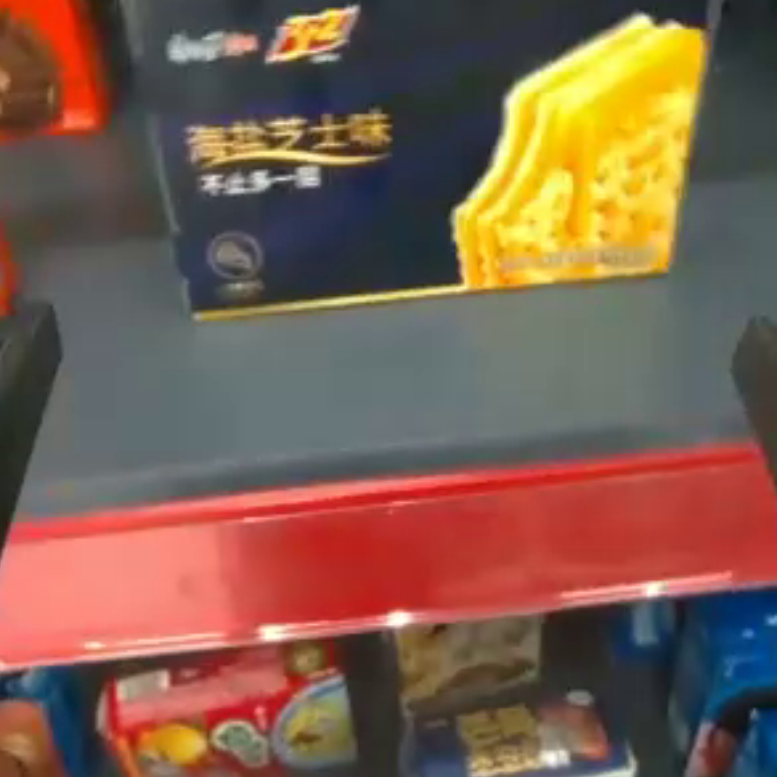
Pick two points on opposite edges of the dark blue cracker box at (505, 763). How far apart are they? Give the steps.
Actual size ≈ 11.1 cm
Edges: (409, 763), (635, 763)
Apparent size = 635 − 409 = 226 px
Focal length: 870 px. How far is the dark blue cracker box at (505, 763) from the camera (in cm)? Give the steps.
Distance = focal length × actual size ÷ apparent size = 870 × 11.1 ÷ 226 = 42.7 cm
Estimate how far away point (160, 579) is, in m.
0.235
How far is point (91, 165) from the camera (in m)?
0.395
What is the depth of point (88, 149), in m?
0.413
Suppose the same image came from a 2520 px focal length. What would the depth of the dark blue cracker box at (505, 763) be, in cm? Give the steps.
Distance = focal length × actual size ÷ apparent size = 2520 × 11.1 ÷ 226 = 123.8 cm
